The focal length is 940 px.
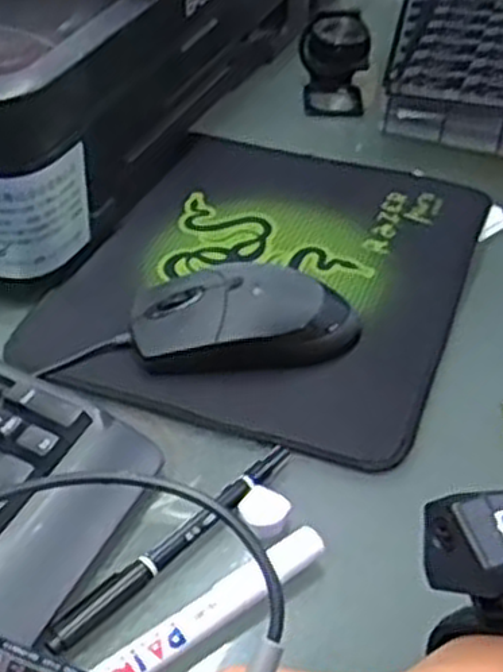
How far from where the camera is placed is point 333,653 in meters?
0.360

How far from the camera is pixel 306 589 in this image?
0.378m

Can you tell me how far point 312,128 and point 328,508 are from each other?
0.377m

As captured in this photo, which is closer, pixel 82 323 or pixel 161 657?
pixel 161 657

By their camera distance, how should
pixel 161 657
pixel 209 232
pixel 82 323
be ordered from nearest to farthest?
pixel 161 657
pixel 82 323
pixel 209 232

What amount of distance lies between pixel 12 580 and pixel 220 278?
0.189 m

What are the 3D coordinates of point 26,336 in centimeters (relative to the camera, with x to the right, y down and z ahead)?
(-11.8, 0.1, 48.0)

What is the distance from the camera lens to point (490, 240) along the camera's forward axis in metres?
0.579

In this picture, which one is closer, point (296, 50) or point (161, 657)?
point (161, 657)

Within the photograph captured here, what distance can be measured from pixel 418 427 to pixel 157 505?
0.135 metres

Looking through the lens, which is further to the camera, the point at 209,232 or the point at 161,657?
the point at 209,232

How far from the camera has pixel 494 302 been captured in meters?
0.524

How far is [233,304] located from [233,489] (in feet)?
0.323

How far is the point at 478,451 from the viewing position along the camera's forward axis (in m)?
0.443

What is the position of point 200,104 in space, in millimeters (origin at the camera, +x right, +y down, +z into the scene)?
(-38, -160, 671)

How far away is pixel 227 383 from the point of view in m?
0.458

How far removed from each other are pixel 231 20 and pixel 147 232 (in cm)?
25.4

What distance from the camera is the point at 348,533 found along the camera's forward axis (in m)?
0.396

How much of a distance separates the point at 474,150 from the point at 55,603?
0.443 m

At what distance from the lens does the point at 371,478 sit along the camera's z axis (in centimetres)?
42.3

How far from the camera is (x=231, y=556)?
383mm

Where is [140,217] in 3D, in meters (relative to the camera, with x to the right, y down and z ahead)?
(-0.068, -0.071, 0.575)

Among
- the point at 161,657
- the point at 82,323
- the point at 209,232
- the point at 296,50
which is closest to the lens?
the point at 161,657
